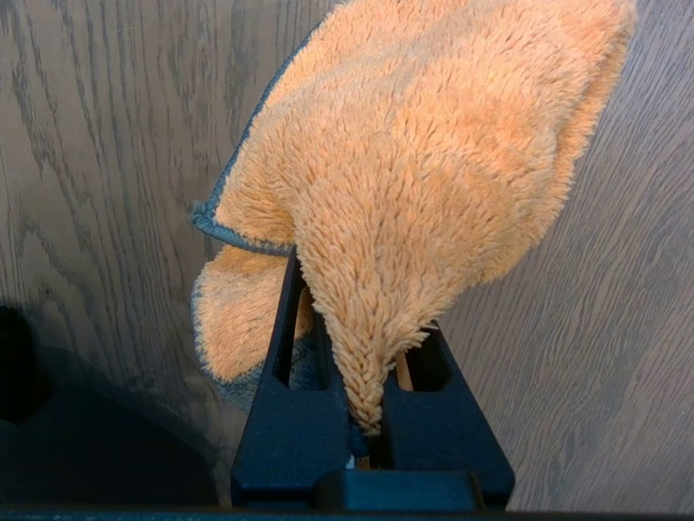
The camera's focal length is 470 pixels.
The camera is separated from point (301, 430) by 2.9 inches.
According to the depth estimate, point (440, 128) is 3.6 inches from the camera.
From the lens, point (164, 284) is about 17.6 inches away.
